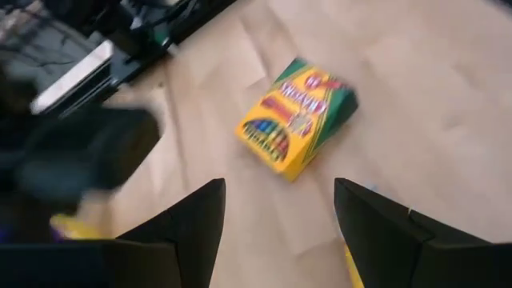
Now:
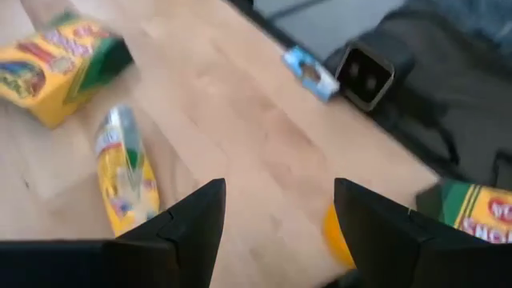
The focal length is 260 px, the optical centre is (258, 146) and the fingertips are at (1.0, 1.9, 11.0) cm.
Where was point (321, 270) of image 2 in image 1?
out of view
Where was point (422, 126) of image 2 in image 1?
out of view
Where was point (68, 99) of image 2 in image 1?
[306, 158]
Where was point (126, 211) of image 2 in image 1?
out of view
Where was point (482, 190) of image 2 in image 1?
out of view
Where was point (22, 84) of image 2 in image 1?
[270, 145]
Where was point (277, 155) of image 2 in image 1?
out of view
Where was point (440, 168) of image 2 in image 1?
out of view
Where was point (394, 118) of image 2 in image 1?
out of view
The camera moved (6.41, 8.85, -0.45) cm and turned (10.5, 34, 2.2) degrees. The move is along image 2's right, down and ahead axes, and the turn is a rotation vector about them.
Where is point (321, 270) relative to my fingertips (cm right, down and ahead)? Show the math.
Same point in image 1: out of view, so can't triangulate
Depth by eye ≈ 16.1 cm
Right of the camera = (x - centre x) × depth / focal length = (321 - 258) × 16.1 / 260 = 3.9 cm
Down from the camera = (y - centre y) × depth / focal length = (270 - 146) × 16.1 / 260 = 7.7 cm
From the fingertips = (right, down, depth) - fingertips = (3.9, 7.7, 16.1) - (1.0, 1.9, 11.0) = (2.9, 5.8, 5.1) cm
Between the fingers? no
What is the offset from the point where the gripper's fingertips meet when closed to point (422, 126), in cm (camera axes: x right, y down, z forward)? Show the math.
Same point in image 1: out of view, so can't triangulate
Depth by eye ≈ 20.5 cm
Right of the camera ≈ 13.1 cm
Down from the camera ≈ -1.6 cm
From the fingertips = (right, down, depth) - fingertips = (13.1, -1.6, 20.5) - (1.0, 1.9, 11.0) = (12.1, -3.5, 9.5) cm
Between the fingers? no
